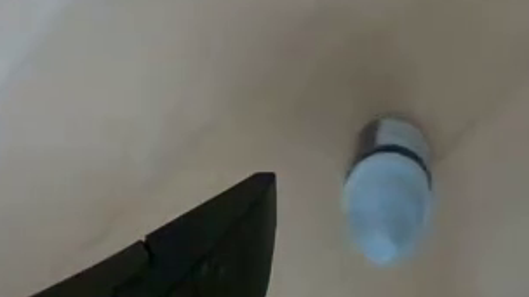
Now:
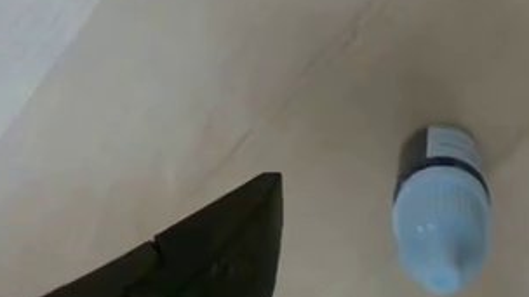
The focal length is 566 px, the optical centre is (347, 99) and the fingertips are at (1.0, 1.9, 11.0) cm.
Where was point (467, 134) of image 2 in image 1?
[415, 125]
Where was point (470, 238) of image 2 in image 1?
[414, 220]
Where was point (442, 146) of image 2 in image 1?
[391, 135]
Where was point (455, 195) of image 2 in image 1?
[401, 180]
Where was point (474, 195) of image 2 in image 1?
[418, 180]
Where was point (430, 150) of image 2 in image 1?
[380, 138]
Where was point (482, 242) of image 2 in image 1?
[424, 223]
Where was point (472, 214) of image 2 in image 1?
[416, 198]
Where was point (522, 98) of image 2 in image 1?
[467, 94]
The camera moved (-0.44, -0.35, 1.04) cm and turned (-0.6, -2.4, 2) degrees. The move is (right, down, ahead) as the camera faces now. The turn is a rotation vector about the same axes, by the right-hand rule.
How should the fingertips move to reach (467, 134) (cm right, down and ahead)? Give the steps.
In image 1: (415, 125)
Lens distortion: small
Without the rotation = (415, 125) rotated by (0.6, 2.4, -2) degrees = (440, 116)
Parallax in x = 440 - 467 = -27 px
Pixels from centre = 440 - 347 = 93 px
Depth = (focal length * move right - pixels from centre * move ahead) / parallax = (566 * (-0.44) - 93 * 1.04) / (-27) = (-249.04 - 96.72) / (-27) = -345.76 / (-27) = 12.8 cm
Right of the camera = (x - centre x) * depth / focal length = (467 - 347) * 12.8 / 566 = 2.7 cm
Down from the camera = (y - centre y) * depth / focal length = (134 - 99) * 12.8 / 566 = 0.8 cm
Offset = (right, down, depth) - fingertips = (2.7, 0.8, 12.8) - (1.0, 1.9, 11.0) = (1.7, -1.1, 1.8) cm
Between the fingers? no
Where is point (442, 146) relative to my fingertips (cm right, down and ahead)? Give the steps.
In image 1: (391, 135)
Lens distortion: small
Without the rotation = (391, 135) rotated by (0.6, 2.4, -2) degrees = (416, 127)
Parallax in x = 416 - 442 = -26 px
Pixels from centre = 416 - 347 = 69 px
Depth = (focal length * move right - pixels from centre * move ahead) / parallax = (566 * (-0.44) - 69 * 1.04) / (-26) = (-249.04 - 71.76) / (-26) = -320.8 / (-26) = 12.3 cm
Right of the camera = (x - centre x) * depth / focal length = (442 - 347) * 12.3 / 566 = 2.1 cm
Down from the camera = (y - centre y) * depth / focal length = (146 - 99) * 12.3 / 566 = 1.0 cm
Offset = (right, down, depth) - fingertips = (2.1, 1.0, 12.3) - (1.0, 1.9, 11.0) = (1.1, -0.9, 1.3) cm
Between the fingers? no
